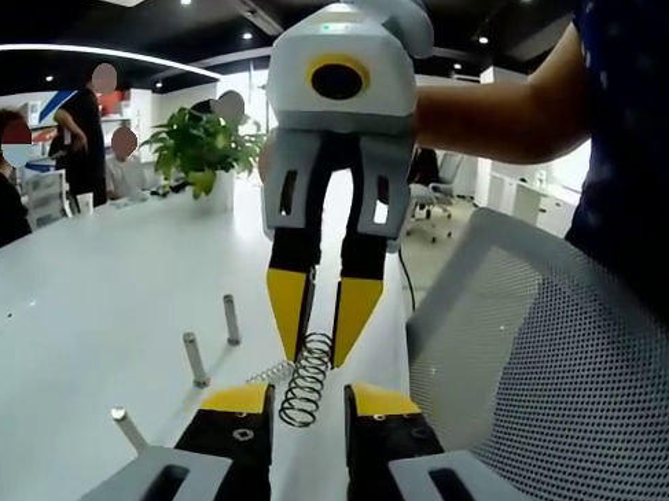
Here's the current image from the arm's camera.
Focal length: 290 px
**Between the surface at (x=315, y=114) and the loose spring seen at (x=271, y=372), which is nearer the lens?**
the surface at (x=315, y=114)

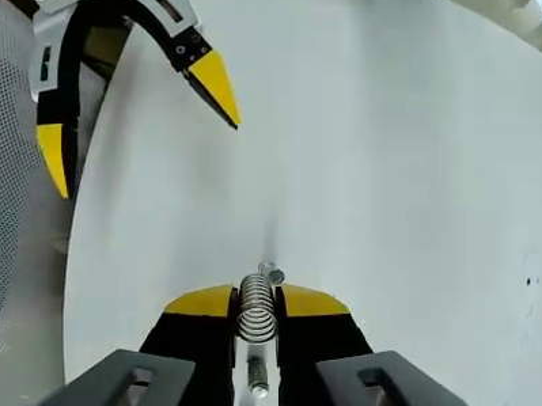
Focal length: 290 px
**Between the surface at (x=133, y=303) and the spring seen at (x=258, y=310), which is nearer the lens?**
the spring seen at (x=258, y=310)

